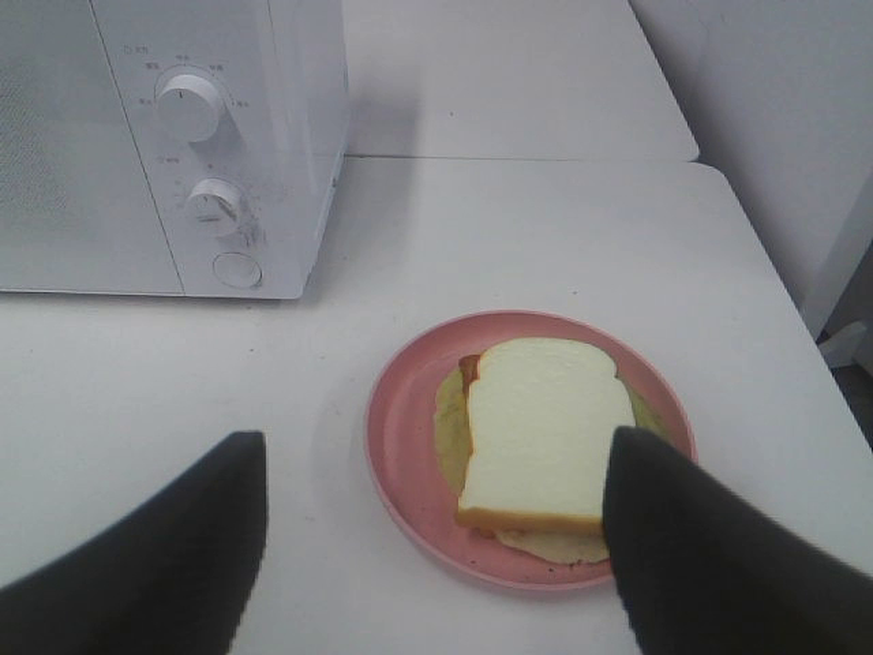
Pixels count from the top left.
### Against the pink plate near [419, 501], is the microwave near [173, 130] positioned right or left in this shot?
Left

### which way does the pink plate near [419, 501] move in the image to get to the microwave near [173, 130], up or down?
Up

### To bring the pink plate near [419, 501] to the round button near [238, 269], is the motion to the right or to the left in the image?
Left

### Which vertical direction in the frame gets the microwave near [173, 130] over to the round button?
Down

